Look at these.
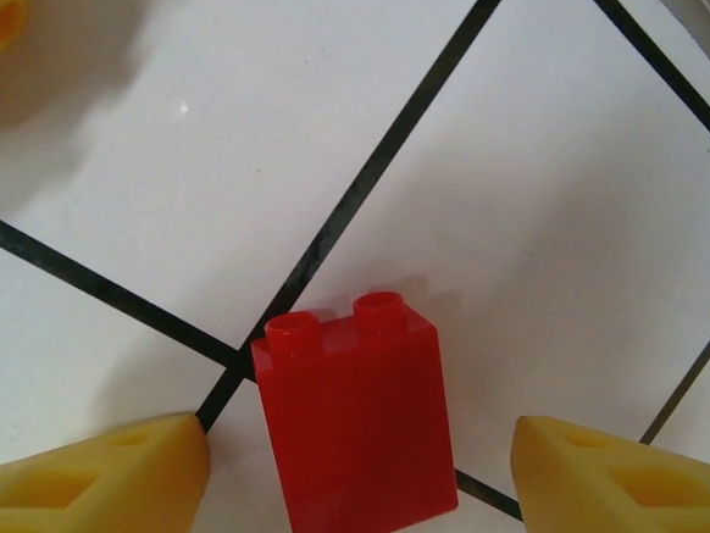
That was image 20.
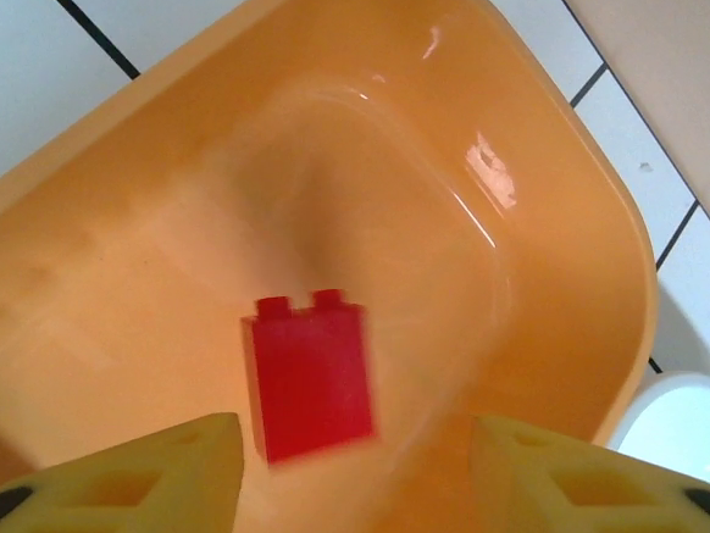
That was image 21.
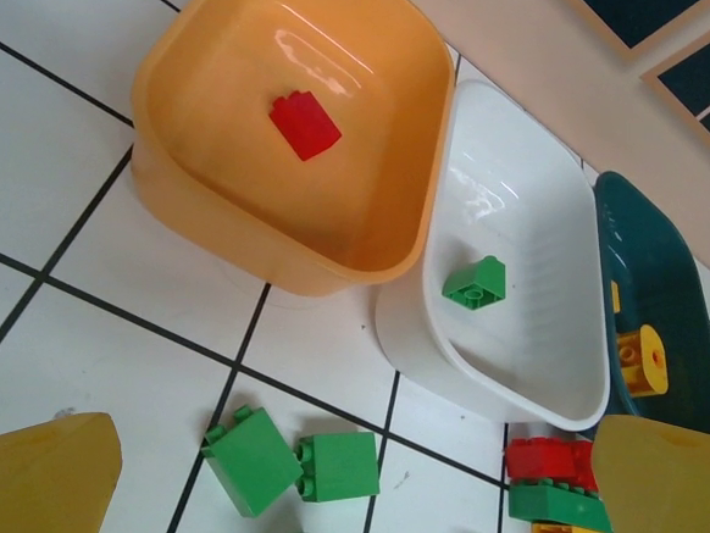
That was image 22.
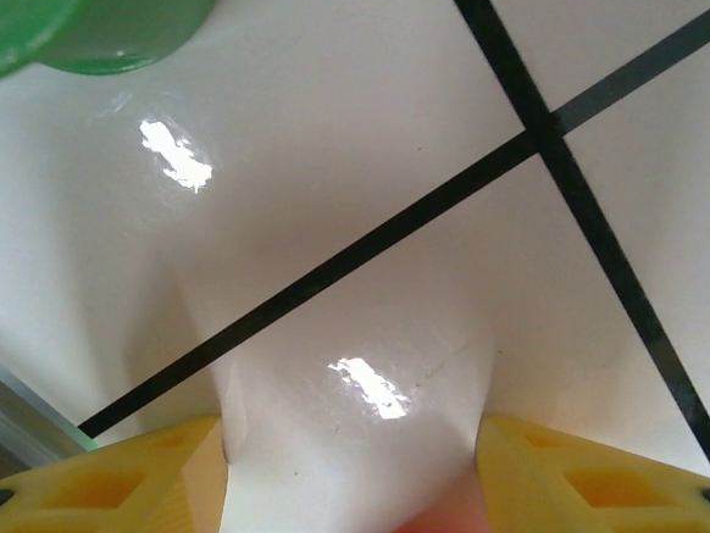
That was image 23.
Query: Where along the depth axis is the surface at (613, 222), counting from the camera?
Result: 7.4 centimetres.
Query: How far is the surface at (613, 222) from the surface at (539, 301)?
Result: 1.6 centimetres.
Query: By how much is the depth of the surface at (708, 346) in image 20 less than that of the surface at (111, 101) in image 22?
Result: 14.2 centimetres.
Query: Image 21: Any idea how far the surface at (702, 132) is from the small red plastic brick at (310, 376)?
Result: 24.4 centimetres.
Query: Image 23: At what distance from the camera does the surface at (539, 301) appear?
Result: 7.9 centimetres.
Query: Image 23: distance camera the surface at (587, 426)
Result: 9.0 centimetres.
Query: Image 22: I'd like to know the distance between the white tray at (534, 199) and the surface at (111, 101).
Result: 34.5 centimetres.
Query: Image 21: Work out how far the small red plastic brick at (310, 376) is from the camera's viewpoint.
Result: 16.4 centimetres.
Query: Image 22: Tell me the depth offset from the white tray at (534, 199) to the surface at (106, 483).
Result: -34.5 centimetres.
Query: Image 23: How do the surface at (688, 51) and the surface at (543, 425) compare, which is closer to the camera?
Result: The surface at (688, 51).
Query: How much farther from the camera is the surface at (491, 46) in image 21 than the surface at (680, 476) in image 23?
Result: 8.2 centimetres.
